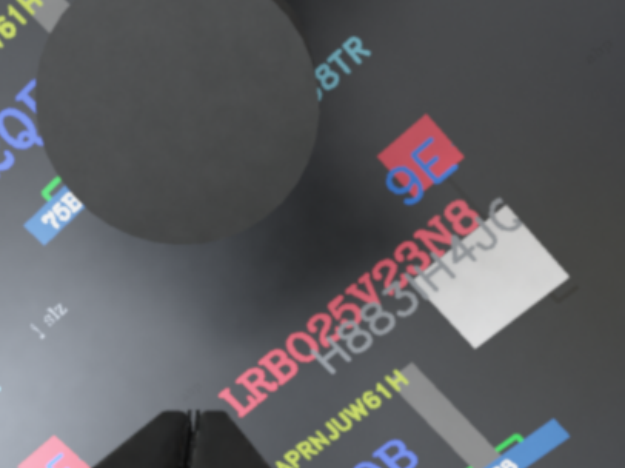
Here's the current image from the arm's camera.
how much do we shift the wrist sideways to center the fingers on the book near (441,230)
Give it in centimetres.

right 4.0

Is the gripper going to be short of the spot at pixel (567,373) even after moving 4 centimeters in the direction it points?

No.

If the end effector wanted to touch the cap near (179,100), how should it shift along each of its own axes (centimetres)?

left 0.1, up 5.3, back 0.5

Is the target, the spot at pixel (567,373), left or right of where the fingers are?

right

